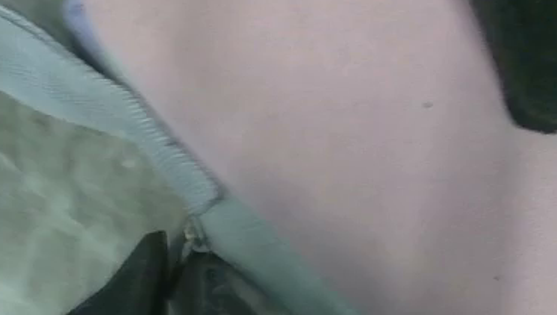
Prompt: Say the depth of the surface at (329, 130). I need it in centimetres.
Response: 12.4 centimetres

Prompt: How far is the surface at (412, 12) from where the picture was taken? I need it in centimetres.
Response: 12.6 centimetres

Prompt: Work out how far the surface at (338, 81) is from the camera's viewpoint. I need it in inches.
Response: 4.9 inches

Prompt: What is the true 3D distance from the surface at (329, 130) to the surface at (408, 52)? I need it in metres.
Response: 0.021 metres

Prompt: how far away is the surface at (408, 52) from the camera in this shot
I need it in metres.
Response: 0.126 metres

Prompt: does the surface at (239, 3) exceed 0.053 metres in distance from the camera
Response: yes

